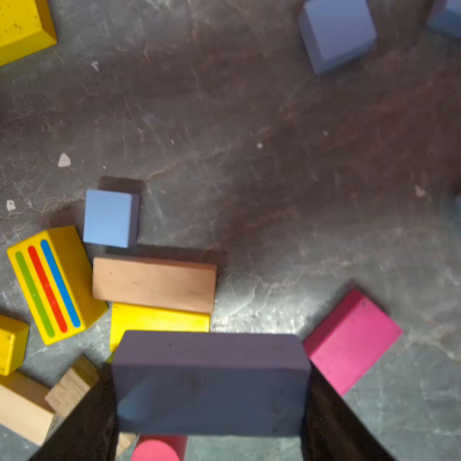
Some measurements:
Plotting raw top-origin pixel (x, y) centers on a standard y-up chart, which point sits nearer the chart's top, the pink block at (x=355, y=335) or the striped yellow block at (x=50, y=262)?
The pink block
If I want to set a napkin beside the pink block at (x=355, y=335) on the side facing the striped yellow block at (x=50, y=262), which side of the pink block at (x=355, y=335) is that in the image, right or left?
Left
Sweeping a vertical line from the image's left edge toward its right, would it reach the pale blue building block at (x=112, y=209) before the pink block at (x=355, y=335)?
Yes
